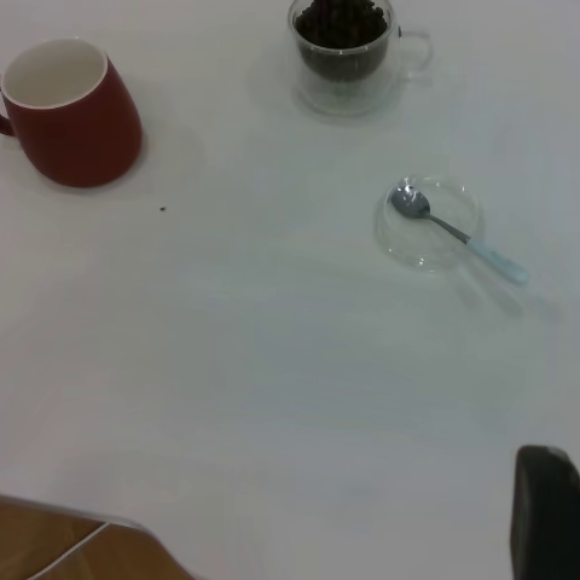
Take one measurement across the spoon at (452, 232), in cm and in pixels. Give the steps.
True span ≈ 12.8 cm
Opposite edges: (392, 190), (524, 284)
Span in the image = √((524 - 392)² + (284 - 190)²) = 162 px
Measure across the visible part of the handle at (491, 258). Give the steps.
True span ≈ 5.3 cm
Opposite edges: (467, 242), (526, 281)
Span in the image = √((526 - 467)² + (281 - 242)²) = 71 px
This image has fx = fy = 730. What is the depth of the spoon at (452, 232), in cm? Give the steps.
Distance = focal length × true span / span in the image = 730 × 12.8 / 162 = 57.7 cm
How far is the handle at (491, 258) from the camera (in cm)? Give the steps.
Distance = focal length × true span / span in the image = 730 × 5.3 / 71 = 54.5 cm
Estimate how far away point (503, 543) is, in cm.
44.8
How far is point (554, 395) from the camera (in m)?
0.498
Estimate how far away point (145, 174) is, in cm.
59.9
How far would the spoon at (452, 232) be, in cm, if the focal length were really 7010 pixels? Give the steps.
Distance = focal length × true span / span in the image = 7010 × 12.8 / 162 = 553.9 cm
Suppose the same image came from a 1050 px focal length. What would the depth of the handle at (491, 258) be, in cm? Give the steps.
Distance = focal length × true span / span in the image = 1050 × 5.3 / 71 = 78.4 cm
